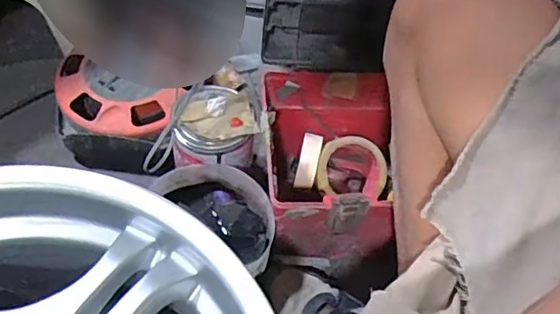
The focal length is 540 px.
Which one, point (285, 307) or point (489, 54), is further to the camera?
point (285, 307)

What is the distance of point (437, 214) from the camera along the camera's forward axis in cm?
42.5

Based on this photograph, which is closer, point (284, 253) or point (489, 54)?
point (489, 54)

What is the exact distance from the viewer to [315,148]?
71.8cm

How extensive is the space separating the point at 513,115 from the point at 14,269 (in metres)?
0.48

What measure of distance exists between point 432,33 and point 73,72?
0.53 metres

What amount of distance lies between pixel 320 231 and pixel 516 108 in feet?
1.00

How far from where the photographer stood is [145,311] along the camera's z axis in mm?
439

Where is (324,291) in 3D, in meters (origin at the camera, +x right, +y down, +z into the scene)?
(0.053, 0.159, 0.638)

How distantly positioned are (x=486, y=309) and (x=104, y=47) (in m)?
0.65

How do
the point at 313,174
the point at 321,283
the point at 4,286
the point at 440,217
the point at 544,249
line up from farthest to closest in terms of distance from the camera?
the point at 313,174
the point at 321,283
the point at 4,286
the point at 440,217
the point at 544,249

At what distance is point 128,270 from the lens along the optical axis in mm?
469

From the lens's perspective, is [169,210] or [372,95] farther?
[372,95]

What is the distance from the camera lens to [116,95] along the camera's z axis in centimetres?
70.6

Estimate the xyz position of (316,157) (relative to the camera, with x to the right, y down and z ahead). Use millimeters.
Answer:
(49, 1, 712)

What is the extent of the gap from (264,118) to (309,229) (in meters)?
0.14

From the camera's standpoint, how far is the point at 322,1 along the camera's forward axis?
0.61 meters

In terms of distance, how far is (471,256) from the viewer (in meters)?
0.40

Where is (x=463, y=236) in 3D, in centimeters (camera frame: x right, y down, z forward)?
(14.0, 6.1, 41.4)

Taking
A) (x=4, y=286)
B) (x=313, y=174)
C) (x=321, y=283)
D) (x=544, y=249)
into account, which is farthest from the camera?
(x=313, y=174)

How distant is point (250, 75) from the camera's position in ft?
2.83

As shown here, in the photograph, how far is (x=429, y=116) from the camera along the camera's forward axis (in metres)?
0.43

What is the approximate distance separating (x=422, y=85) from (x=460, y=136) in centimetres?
5.0
